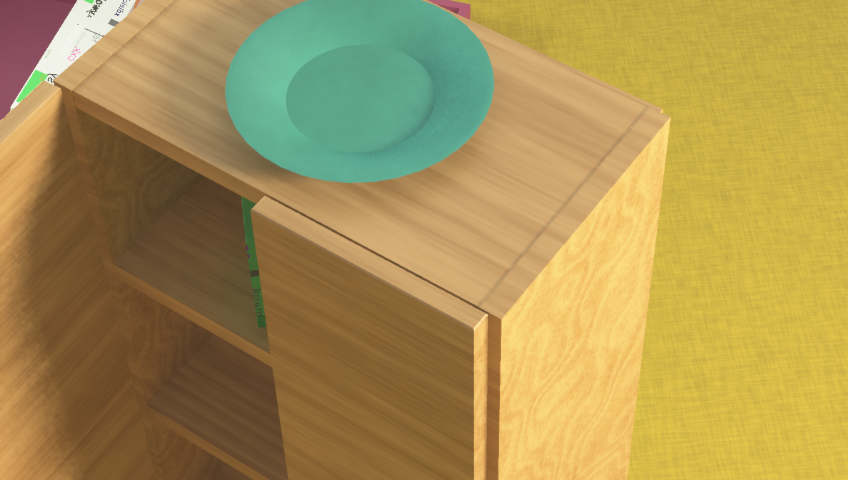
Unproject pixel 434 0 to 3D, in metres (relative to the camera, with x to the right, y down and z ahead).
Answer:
(0.012, -0.264, 2.017)

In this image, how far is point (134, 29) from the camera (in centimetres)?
116.3

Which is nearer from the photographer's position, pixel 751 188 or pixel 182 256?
pixel 182 256

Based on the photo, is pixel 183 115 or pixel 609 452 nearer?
pixel 183 115

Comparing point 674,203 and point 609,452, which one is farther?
point 674,203

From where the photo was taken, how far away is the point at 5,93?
2102 millimetres

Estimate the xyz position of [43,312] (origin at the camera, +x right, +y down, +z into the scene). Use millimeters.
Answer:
(-254, 48, 1222)

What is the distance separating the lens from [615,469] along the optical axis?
137.1 cm

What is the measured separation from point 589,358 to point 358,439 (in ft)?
0.52

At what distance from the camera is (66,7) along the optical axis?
2.19 metres

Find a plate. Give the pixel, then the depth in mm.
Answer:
(359,88), 1120 mm

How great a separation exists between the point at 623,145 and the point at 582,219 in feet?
0.21

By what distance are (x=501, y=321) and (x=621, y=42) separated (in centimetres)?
117.8

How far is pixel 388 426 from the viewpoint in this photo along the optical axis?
1142 millimetres

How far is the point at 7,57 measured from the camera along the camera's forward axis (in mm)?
2140

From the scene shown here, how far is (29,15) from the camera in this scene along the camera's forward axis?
2185 millimetres

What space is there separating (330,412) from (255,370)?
0.24 m

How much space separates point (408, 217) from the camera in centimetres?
105.8
